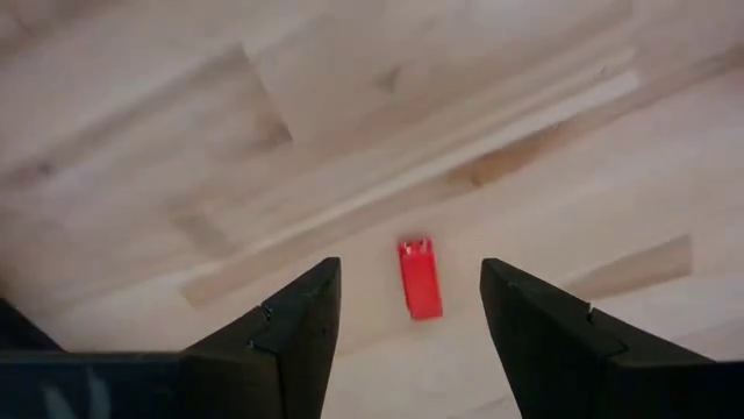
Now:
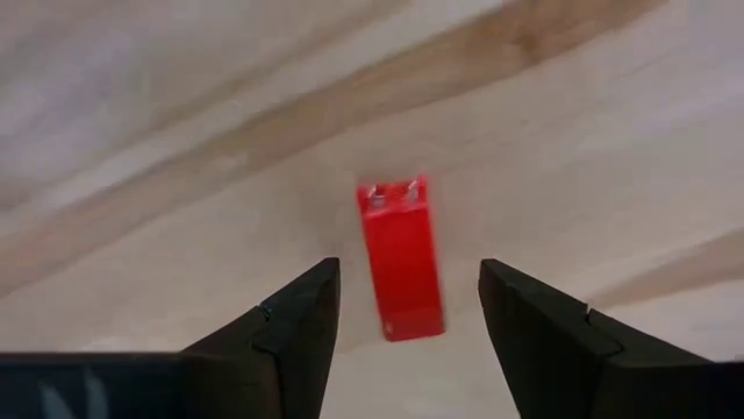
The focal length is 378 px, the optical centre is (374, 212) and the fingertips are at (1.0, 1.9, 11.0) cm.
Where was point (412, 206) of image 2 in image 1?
[425, 253]
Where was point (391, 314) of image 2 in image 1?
[413, 306]
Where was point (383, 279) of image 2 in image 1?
[409, 289]
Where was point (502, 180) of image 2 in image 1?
[471, 239]
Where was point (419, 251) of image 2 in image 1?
[429, 276]
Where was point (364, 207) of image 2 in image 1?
[401, 253]
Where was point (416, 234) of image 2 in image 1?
[428, 267]
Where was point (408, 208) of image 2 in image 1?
[422, 255]
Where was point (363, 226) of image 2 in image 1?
[400, 263]
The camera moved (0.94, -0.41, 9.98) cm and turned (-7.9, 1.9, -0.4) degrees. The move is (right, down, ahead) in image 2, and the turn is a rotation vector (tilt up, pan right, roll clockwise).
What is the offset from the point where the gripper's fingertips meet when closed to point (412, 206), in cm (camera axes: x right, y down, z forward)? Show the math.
Same point in image 1: (425, 253)
Lens distortion: small
Without the rotation = (425, 253) rotated by (7.9, -1.9, 0.4) degrees = (412, 201)
Parallax in y = 201 - 206 = -5 px, too small to triangulate
Depth ~ 9.1 cm
Right of the camera = (x - centre x) * depth / focal length = (412 - 374) * 9.1 / 378 = 0.9 cm
Down from the camera = (y - centre y) * depth / focal length = (206 - 212) * 9.1 / 378 = -0.1 cm
Offset = (right, down, depth) - fingertips = (0.9, -0.1, 9.1) - (1.0, 1.9, 11.0) = (-0.1, -2.0, -1.9) cm
If I closed now, would that point be between the fingertips? no
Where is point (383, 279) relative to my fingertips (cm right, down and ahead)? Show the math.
Same point in image 1: (409, 289)
Lens distortion: small
Without the rotation = (409, 289) rotated by (7.9, -1.9, 0.4) degrees = (396, 236)
Parallax in y = 236 - 279 = -43 px
Pixels from centre = 236 - 212 = 24 px
Depth = (focal length * move down - pixels from centre * move ahead) / parallax = (378 * (-0.41) - 24 * 9.98) / (-43) = (-154.98 - 239.52) / (-43) = -394.5 / (-43) = 9.2 cm
Right of the camera = (x - centre x) * depth / focal length = (383 - 374) * 9.2 / 378 = 0.2 cm
Down from the camera = (y - centre y) * depth / focal length = (279 - 212) * 9.2 / 378 = 1.6 cm
Offset = (right, down, depth) - fingertips = (0.2, 1.6, 9.2) - (1.0, 1.9, 11.0) = (-0.8, -0.3, -1.8) cm
If I closed now, would that point be between the fingertips? yes
